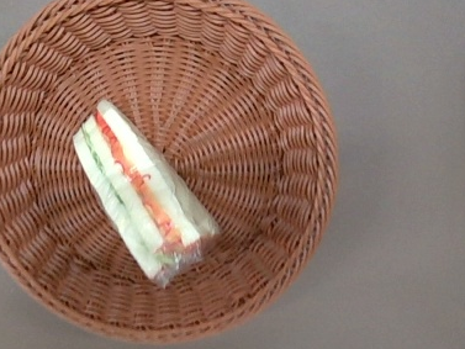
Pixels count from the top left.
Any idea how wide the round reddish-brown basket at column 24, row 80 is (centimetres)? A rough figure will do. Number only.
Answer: 29
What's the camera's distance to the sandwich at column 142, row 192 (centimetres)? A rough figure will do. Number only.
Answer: 34
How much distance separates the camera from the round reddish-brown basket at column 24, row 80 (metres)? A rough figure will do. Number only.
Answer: 0.37
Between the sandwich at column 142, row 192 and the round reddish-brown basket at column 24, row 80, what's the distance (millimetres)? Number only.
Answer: 135
